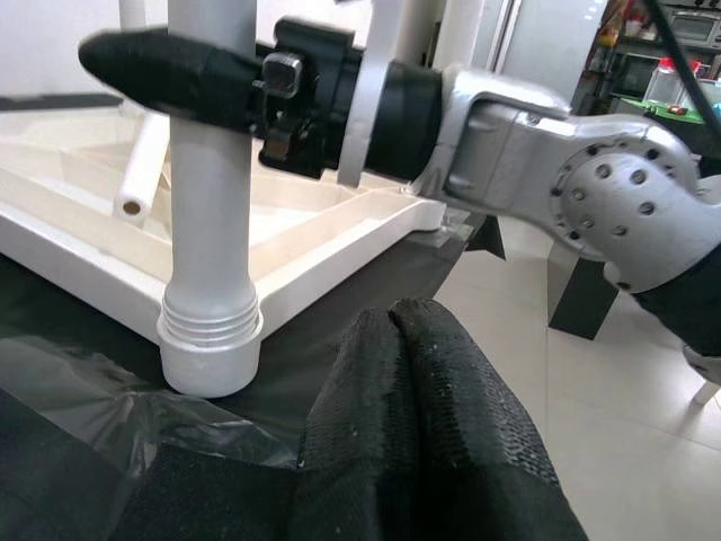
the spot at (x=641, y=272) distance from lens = 19.2 cm
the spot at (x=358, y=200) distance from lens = 43.5 cm
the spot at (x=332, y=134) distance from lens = 17.6 cm
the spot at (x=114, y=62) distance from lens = 16.9 cm
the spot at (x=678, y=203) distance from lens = 17.5 cm
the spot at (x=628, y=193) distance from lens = 17.6 cm
